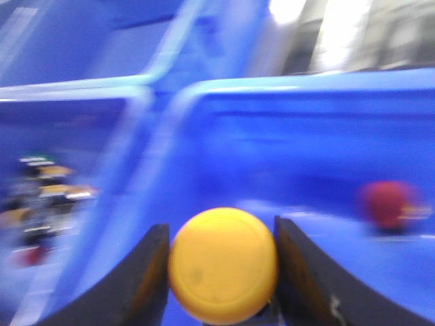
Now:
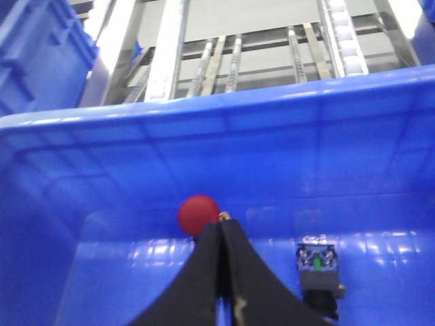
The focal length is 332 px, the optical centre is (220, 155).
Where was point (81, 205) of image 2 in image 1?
[253, 163]
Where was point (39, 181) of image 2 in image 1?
[224, 140]
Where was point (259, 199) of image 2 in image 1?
out of view
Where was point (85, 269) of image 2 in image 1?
hidden
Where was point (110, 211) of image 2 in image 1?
[278, 172]
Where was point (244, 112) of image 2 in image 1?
out of view
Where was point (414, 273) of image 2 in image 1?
out of view
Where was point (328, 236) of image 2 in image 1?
out of view
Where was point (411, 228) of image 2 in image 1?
out of view
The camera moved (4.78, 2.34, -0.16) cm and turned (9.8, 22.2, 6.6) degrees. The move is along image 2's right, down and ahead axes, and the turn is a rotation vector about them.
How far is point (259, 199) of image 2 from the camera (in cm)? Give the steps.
Match in image 1: out of view, so can't triangulate
Depth by eye ≈ 34.9 cm
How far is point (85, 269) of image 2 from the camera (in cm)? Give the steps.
Match in image 1: hidden, so can't triangulate
Depth by eye ≈ 35.3 cm
